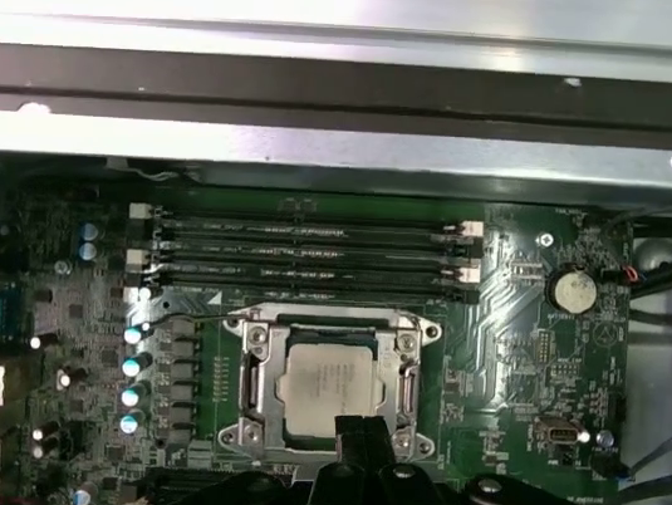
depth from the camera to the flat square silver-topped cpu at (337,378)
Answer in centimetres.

Approximately 23.0 cm

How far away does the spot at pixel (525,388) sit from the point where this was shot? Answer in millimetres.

Approximately 241 mm

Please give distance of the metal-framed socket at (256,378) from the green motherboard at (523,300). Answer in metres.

Approximately 0.131 m

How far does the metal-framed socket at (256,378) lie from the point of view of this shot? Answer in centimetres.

Approximately 23.1 cm

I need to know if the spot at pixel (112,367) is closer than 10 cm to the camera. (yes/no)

No

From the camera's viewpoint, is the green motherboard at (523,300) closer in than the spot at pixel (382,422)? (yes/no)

No

